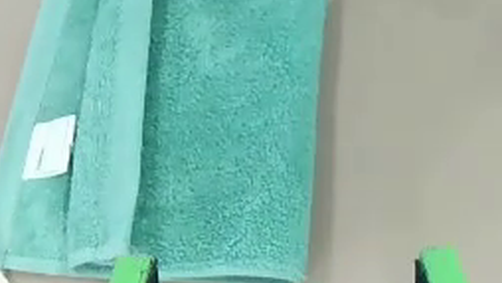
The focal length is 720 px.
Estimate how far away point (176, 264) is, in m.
0.338
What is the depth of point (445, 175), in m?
0.365
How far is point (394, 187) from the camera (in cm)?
36.3
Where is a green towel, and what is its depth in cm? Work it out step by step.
Pixel: (176, 38)
Endpoints: (39, 19), (320, 43)
Apparent size = sqrt((320 - 39)**2 + (43 - 19)**2) = 282 px
Physical size ~ 17.0 cm
Depth = focal length * physical size / apparent size = 720 * 17.0 / 282 = 43.4 cm
